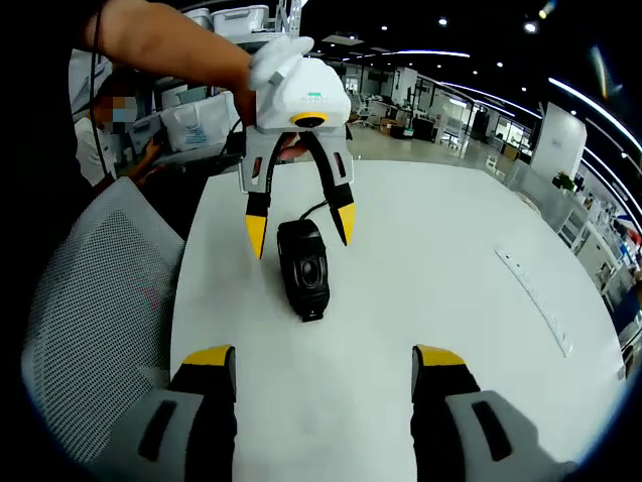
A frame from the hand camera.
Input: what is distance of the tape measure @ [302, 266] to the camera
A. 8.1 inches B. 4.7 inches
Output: A
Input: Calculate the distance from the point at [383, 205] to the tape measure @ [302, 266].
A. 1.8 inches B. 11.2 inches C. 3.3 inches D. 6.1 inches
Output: B
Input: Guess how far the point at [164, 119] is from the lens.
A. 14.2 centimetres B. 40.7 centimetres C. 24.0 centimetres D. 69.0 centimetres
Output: D
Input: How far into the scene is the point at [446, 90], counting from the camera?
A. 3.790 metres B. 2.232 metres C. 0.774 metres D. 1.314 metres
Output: A
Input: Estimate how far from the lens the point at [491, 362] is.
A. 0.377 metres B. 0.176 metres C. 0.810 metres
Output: B
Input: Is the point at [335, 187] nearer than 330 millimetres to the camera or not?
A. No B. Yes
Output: B
